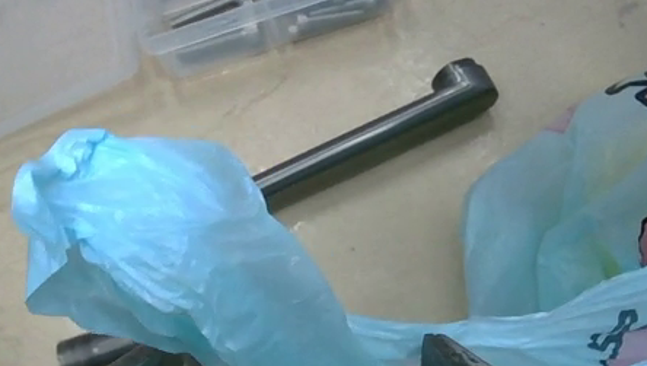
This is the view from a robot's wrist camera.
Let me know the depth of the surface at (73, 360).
around 26.7 centimetres
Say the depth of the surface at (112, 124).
around 34.8 centimetres
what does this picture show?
A close view of a beige surface with crumpled blue plastic partly over a black bar-shaped object, and a clear plastic case near the top.
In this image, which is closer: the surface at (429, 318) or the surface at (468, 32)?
the surface at (429, 318)
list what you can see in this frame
Light blue plastic with dark markings, a long black bar-shaped object, a clear plastic case with items in it, and dark gripper-like parts at the bottom edge.
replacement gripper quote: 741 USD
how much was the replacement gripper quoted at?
741 USD
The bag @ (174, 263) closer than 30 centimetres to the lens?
yes
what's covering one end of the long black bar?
a blue plastic bag
